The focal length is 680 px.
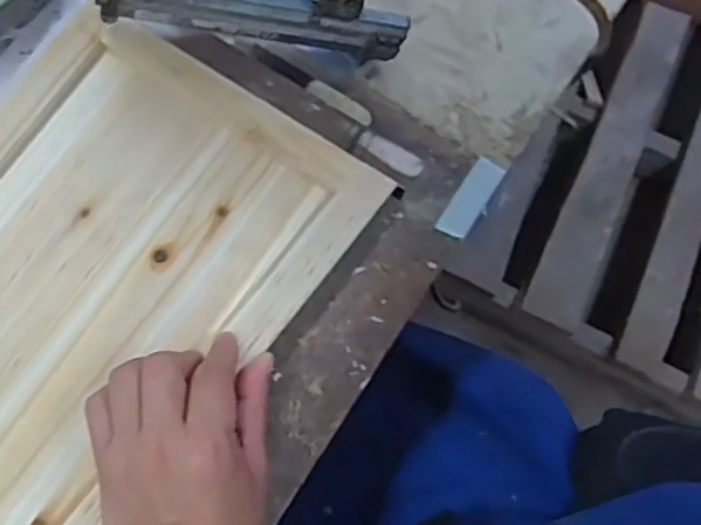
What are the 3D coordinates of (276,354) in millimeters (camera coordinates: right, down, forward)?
(-48, 58, 428)

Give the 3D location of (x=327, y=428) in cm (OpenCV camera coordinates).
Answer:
(-1.7, 10.0, 42.2)

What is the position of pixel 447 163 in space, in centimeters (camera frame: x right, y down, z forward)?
(6.4, -7.0, 49.3)

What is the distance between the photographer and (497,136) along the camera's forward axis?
0.514 m

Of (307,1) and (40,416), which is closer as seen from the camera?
(40,416)

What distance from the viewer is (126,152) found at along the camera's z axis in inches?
17.31

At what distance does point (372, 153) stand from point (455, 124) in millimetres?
82

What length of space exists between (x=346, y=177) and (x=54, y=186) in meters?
0.195

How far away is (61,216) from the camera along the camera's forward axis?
41.8cm

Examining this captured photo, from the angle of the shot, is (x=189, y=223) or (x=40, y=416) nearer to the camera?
(x=40, y=416)

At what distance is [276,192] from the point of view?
1.471 feet

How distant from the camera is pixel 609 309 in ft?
3.799

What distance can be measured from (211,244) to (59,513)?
184mm

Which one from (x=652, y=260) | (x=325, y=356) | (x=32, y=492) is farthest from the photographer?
(x=652, y=260)

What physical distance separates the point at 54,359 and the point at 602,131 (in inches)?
39.42

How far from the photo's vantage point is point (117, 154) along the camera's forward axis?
439 millimetres

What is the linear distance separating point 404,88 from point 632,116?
32.72 inches

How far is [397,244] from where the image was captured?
46.8 centimetres

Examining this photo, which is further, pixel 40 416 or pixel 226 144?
pixel 226 144

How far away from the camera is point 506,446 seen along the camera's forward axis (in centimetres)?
51.8

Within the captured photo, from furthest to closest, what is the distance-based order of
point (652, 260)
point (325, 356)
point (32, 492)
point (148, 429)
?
point (652, 260), point (325, 356), point (32, 492), point (148, 429)

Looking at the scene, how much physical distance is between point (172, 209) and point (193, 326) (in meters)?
0.080

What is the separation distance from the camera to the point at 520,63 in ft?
1.767
